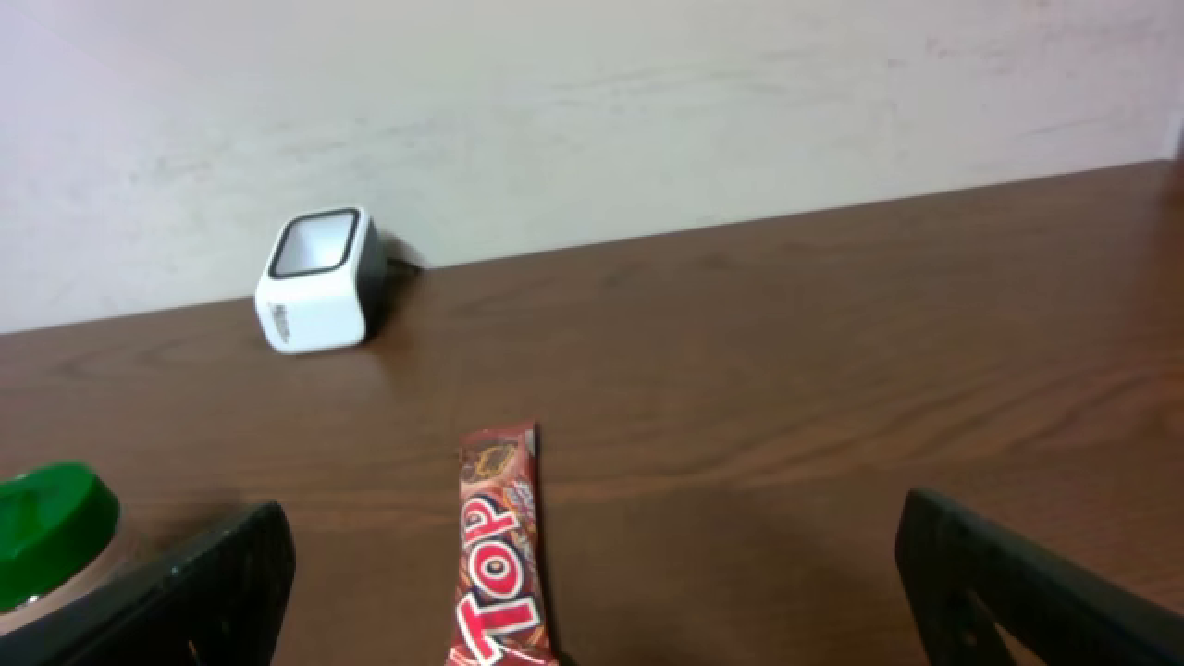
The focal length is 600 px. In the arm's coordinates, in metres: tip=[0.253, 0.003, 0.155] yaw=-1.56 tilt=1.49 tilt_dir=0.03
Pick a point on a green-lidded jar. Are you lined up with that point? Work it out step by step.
Green-lidded jar: pixel (67, 539)
Where the gripper would land if lowered straight down: below the image
Error right in the image ≈ -0.232 m
Error up in the image ≈ 0.103 m
Image right, in the arm's axes = (cos(yaw), sin(yaw)) = (cos(-1.56), sin(-1.56)) = (0.011, -1.000)
Image up, in the arm's axes = (-sin(yaw), cos(yaw)) = (1.000, 0.011)
Move = error right × image right + error up × image up = -0.232 × (0.011, -1.000) + 0.103 × (1.000, 0.011) = (0.100, 0.233) m
Target = tip + move = (0.253, 0.003) + (0.100, 0.233) = (0.353, 0.236) m
Length of the move = √(0.100² + 0.233²) = 0.254 m
Lined up (within 0.02 m)? 0.254 ≥ 0.02, so no
